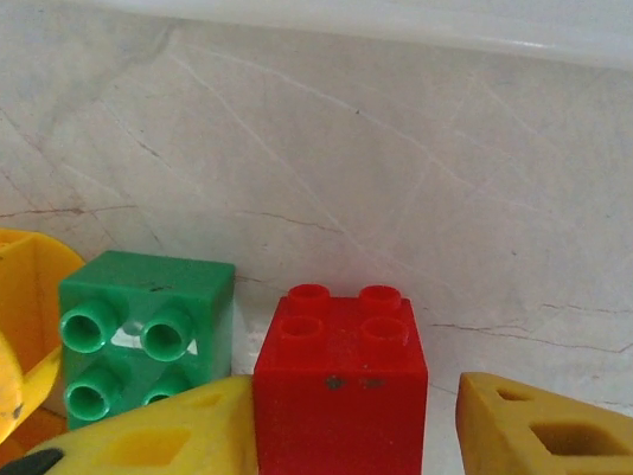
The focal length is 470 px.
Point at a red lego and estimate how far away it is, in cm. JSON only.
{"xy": [339, 382], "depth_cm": 7.9}
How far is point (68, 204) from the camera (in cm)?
10.8
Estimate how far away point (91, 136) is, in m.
0.104
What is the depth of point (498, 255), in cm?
11.0
